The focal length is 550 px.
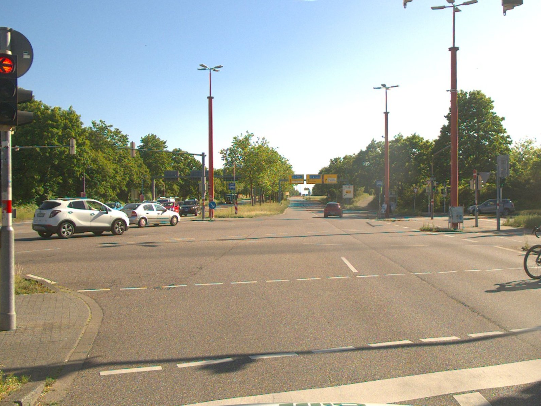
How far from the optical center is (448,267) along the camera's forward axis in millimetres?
13134

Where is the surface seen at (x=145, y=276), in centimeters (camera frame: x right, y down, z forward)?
(-263, 148, 1163)

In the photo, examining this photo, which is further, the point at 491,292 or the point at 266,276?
the point at 266,276

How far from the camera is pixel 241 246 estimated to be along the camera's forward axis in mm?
18883

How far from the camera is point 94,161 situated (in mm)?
77220

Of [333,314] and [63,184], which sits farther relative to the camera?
[63,184]

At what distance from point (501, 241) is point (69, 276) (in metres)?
16.2

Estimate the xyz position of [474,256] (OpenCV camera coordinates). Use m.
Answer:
(5.90, 1.48, 15.53)

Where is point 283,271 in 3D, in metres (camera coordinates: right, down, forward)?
(0.30, 1.46, 12.24)

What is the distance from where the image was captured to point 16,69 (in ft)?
21.6

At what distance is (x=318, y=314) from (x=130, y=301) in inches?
121

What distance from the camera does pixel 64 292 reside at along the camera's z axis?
9657mm

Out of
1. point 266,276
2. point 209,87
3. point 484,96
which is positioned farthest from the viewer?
point 484,96

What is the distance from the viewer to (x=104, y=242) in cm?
2052

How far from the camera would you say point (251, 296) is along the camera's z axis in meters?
9.15

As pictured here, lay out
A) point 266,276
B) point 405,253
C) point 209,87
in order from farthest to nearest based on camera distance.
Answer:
1. point 209,87
2. point 405,253
3. point 266,276

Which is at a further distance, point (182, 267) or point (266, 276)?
point (182, 267)

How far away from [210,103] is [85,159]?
27.9m

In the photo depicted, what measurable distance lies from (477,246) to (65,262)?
1324 cm

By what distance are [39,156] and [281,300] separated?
6057cm

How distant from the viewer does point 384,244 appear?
19640 millimetres

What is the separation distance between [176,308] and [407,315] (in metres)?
3.39

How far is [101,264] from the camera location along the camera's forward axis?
13545mm
